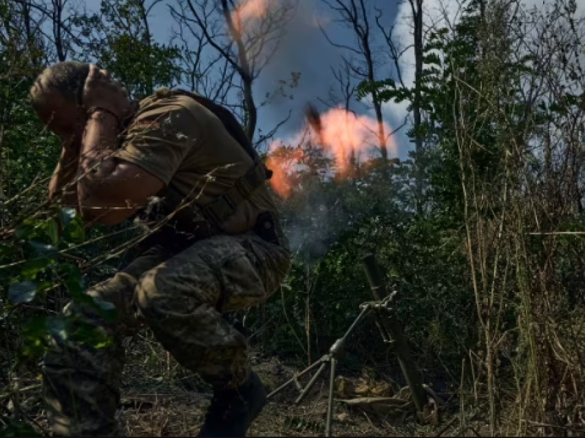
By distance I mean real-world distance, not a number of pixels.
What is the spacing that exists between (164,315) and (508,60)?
108 inches

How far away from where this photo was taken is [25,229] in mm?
2086

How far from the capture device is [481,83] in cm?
386

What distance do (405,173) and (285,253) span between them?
3858 millimetres

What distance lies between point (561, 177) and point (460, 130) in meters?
0.70

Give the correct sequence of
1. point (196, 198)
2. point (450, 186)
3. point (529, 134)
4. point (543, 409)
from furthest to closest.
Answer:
point (450, 186) > point (529, 134) > point (543, 409) > point (196, 198)

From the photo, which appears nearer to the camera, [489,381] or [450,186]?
[489,381]

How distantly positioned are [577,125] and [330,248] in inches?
124

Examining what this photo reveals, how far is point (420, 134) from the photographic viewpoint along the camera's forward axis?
605 centimetres

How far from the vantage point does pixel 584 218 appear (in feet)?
11.4

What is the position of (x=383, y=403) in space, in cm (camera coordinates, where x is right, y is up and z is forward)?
(60, -122, 460)

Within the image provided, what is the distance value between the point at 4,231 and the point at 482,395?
2236 mm

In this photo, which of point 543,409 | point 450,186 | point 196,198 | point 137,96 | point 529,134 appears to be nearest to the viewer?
point 196,198

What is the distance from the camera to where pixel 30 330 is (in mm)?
1929

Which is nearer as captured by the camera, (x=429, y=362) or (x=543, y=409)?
(x=543, y=409)

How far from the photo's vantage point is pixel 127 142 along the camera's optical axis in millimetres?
2361

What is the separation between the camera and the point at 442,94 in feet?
17.7

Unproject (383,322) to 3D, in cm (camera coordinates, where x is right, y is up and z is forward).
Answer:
(56, -64, 427)

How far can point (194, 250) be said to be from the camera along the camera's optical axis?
254cm

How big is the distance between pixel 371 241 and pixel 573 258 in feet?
9.14

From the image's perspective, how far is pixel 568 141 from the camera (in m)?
3.42

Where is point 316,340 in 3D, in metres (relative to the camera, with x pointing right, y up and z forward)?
(0.20, -1.01, 5.76)
